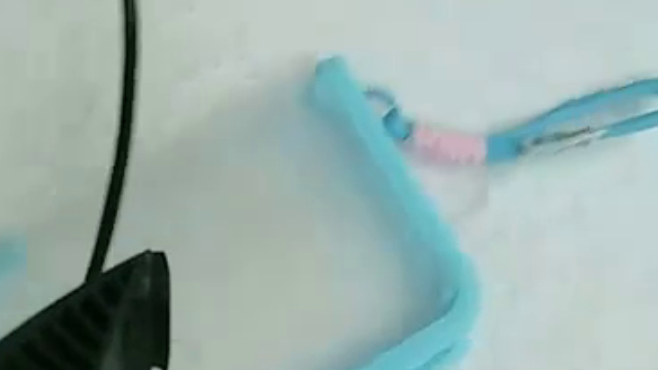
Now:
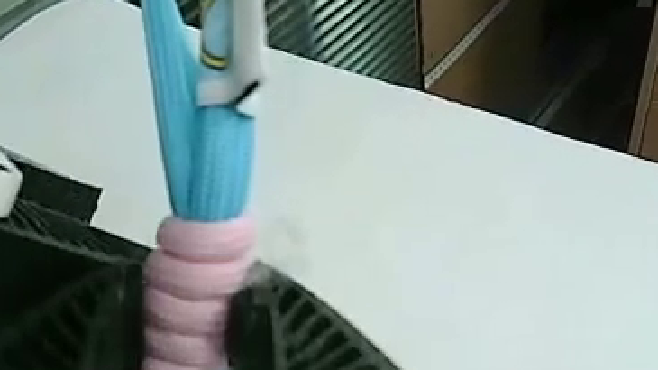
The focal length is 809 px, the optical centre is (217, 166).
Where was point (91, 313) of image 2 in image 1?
on the gripper
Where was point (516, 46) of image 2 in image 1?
out of view
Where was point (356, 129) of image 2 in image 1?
out of view
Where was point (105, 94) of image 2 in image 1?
out of view
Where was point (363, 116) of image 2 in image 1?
out of view
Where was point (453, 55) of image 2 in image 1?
out of view
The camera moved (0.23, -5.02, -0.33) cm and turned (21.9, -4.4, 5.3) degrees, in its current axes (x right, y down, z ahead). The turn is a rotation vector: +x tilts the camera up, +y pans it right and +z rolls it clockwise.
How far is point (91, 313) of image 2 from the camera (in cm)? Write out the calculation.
Match in image 1: it moves with the camera, so can't triangulate
Depth ≈ 11.7 cm
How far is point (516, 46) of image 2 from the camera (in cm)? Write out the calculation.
Match in image 1: out of view, so can't triangulate
Depth ≈ 153.5 cm
